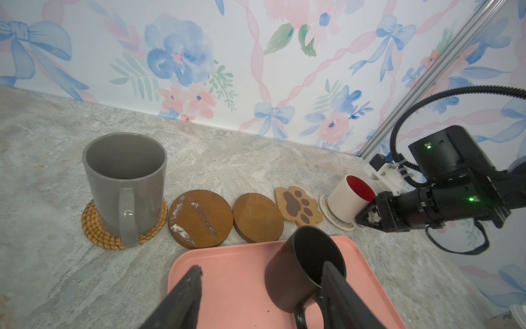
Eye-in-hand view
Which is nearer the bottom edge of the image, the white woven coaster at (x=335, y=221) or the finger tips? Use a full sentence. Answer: The finger tips are nearer the bottom of the image than the white woven coaster at (x=335, y=221).
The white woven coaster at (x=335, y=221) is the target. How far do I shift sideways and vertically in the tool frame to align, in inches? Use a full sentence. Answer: To center the white woven coaster at (x=335, y=221) on the tool axis, the gripper moves 7.5 in right and 8.6 in down.
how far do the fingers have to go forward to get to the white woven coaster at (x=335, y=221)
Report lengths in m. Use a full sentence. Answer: The forward offset of the white woven coaster at (x=335, y=221) from the gripper's fingertips along the gripper's axis is 0.283 m.
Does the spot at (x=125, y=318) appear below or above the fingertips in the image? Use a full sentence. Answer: The spot at (x=125, y=318) appears below the fingertips in the image.
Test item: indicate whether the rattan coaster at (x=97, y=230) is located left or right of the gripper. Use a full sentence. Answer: To line up with the rattan coaster at (x=97, y=230), the gripper must shift left.
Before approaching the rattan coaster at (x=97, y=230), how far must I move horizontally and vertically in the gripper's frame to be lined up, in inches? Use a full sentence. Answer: Aligning the claw with the rattan coaster at (x=97, y=230) in the gripper frame takes 8.6 in left and 3.8 in down.
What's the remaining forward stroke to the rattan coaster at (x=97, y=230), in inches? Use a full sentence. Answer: Projected onto the approach axis, the distance from the fingertips to the rattan coaster at (x=97, y=230) comes to 5.2 in.
